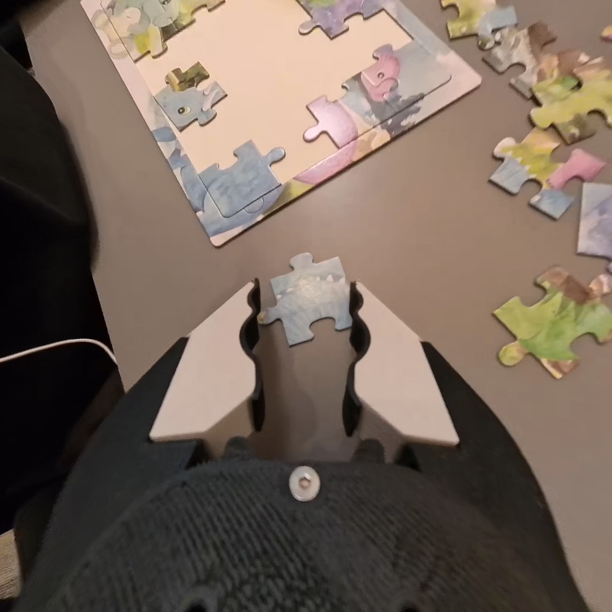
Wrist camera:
(1) Is the spot at 605,226 at less than 9.1 cm from the camera?
Solution: no
(2) Is the spot at 222,262 in excess of 7 cm from the lens?
Solution: yes
(3) Estimate depth: the spot at 283,207. A rough figure will do. Answer in a sentence.
Solution: The estimated depth of the spot at 283,207 from the camera is 18 cm.
(4) Is the spot at 163,445 more remote from the camera than the spot at 558,200?
Solution: no
(5) How far does the camera sit from the spot at 42,469? A rough figure will do. Answer in a sentence.
Solution: The depth at the spot at 42,469 is 21 cm.
(6) Give an estimate of the distance between the spot at 558,200 and the spot at 369,102. A rough figure will do. Answer in a sentence.
Solution: As the crow flies, the spot at 558,200 to the spot at 369,102 is 14 cm.
(7) How far from the camera would you say the spot at 369,102 is? A rough figure will do. Answer in a sentence.
Solution: From the lens, the spot at 369,102 is about 18 cm away.
